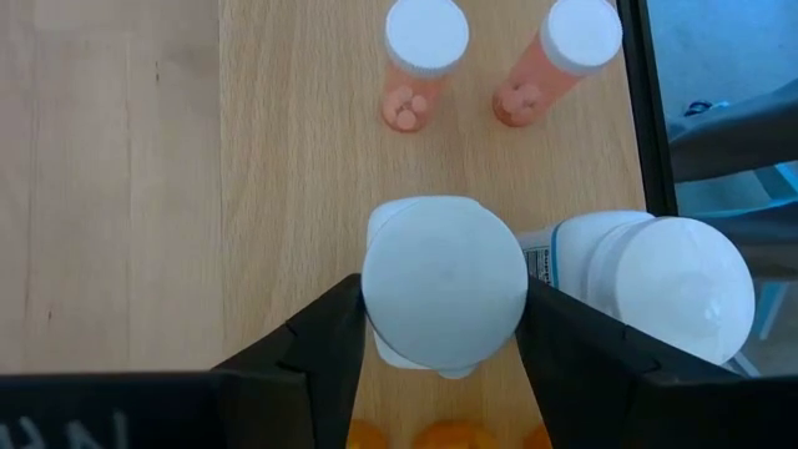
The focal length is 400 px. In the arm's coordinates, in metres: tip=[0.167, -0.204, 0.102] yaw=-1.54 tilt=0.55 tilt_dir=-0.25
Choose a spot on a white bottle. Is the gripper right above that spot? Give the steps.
White bottle: at (443, 281)
Spot straight below the gripper: (439, 298)
Error right in the picture: about -0.004 m
Error up in the picture: about 0.003 m
Picture right, in the arm's axes = (cos(yaw), sin(yaw)) = (cos(-1.54), sin(-1.54)) = (0.031, -1.000)
Picture up, in the arm's axes = (-sin(yaw), cos(yaw)) = (1.000, 0.031)
Move = error right * picture right + error up * picture up = -0.004 * (0.031, -1.000) + 0.003 * (1.000, 0.031) = (0.003, 0.004) m
Target = tip + move = (0.167, -0.204) + (0.003, 0.004) = (0.170, -0.200) m
Distance to move = sqrt(0.003^2 + 0.004^2) = 0.005 m
Lined up (within 0.02 m)? 0.005 < 0.02, so yes
